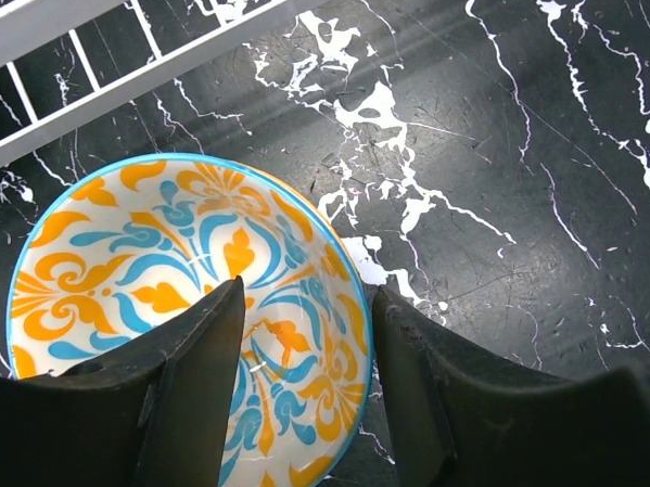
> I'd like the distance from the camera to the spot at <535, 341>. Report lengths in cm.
It's about 19.6 cm away.
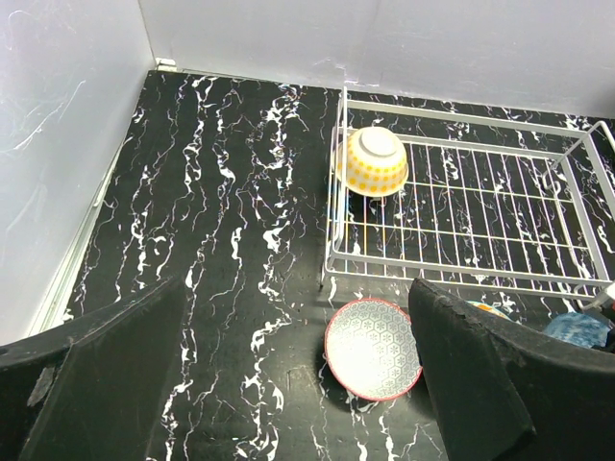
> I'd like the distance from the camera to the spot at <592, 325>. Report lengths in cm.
It's about 44.1 cm away.
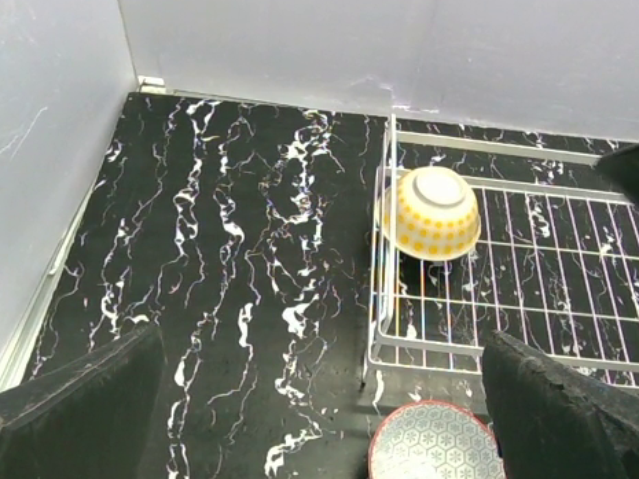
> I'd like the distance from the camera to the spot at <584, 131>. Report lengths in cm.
It's about 80.7 cm away.
